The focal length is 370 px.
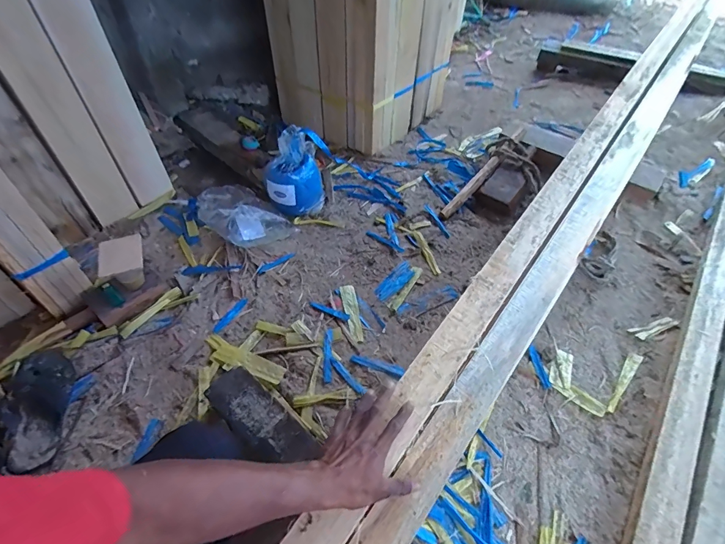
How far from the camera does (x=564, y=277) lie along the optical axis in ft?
2.345

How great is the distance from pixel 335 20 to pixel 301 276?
2.729ft

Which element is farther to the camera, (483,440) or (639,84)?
(639,84)

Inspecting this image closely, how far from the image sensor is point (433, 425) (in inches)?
21.64

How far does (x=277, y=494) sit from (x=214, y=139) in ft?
4.606

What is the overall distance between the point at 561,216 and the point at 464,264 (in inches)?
12.99

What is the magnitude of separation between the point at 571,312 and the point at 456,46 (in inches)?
66.93

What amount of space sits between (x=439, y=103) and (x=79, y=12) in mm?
1248

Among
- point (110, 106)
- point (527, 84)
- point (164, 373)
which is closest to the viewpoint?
point (164, 373)

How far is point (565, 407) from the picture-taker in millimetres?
816

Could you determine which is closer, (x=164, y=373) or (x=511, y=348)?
(x=511, y=348)

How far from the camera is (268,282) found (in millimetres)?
1013

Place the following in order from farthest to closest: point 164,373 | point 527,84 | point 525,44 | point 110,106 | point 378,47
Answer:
point 525,44 → point 527,84 → point 378,47 → point 110,106 → point 164,373

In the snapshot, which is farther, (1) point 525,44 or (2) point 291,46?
(1) point 525,44

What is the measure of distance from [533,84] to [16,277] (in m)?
2.030

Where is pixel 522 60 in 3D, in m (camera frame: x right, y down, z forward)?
(0.798, -1.054, 1.839)

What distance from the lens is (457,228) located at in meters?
1.163

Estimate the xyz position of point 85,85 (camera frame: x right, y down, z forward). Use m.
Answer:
(-0.683, -0.460, 0.907)

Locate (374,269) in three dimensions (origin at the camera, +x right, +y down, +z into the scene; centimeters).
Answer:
(3.4, -0.8, 105.3)

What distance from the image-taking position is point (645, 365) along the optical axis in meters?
0.860

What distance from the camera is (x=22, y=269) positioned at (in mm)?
852

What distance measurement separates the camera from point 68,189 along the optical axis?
1.060m

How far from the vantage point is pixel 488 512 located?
26.70 inches
